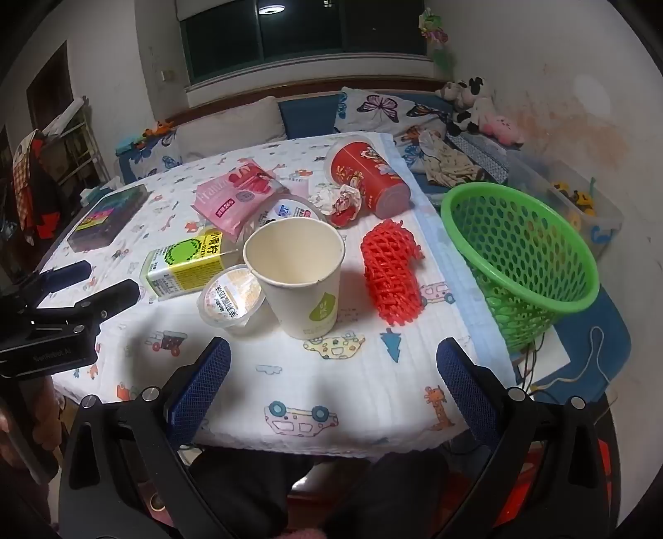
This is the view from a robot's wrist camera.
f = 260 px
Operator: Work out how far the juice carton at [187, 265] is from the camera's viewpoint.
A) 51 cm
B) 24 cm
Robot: B
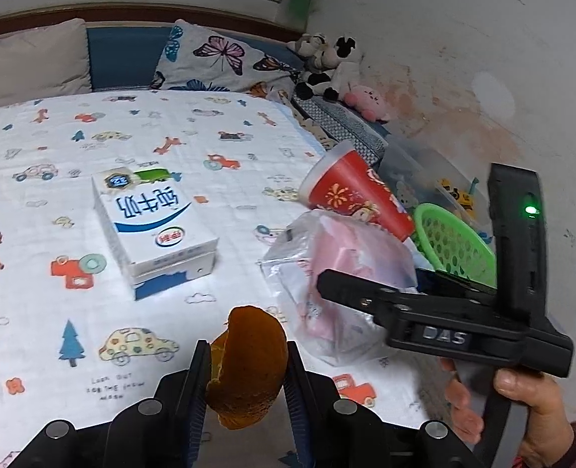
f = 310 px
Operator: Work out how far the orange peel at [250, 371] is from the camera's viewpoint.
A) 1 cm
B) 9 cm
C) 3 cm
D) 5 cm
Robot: B
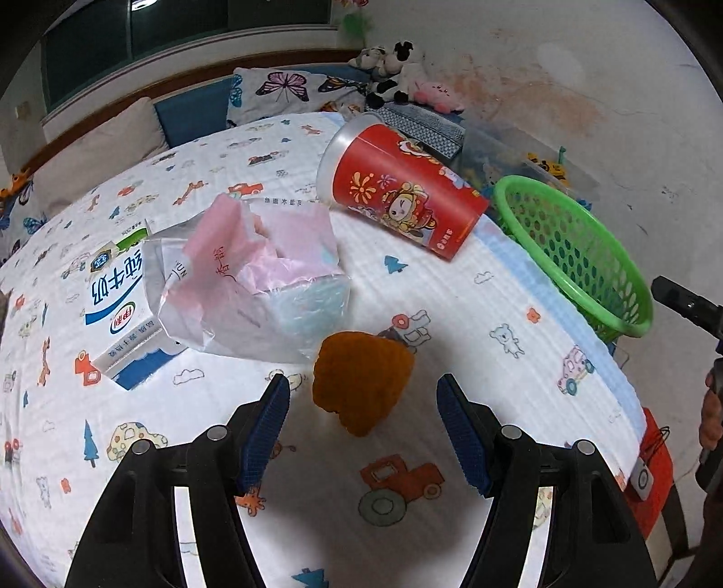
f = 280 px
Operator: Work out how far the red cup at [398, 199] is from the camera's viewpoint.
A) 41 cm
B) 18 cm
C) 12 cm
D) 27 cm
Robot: B
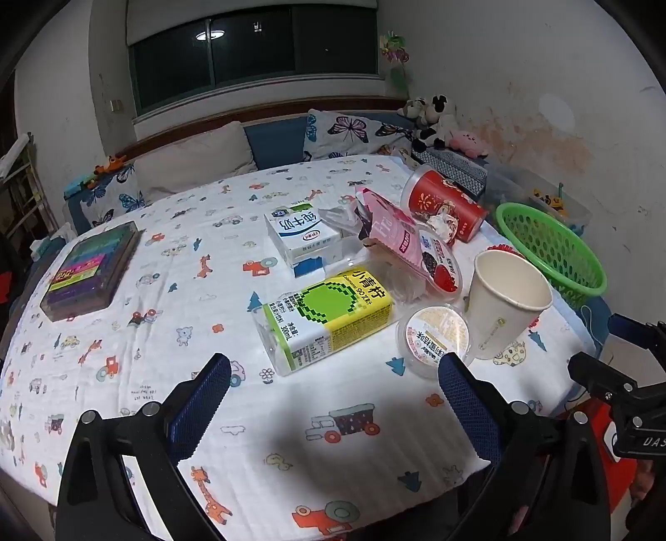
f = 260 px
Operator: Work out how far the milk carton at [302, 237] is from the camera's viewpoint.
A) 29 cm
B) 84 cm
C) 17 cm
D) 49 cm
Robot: A
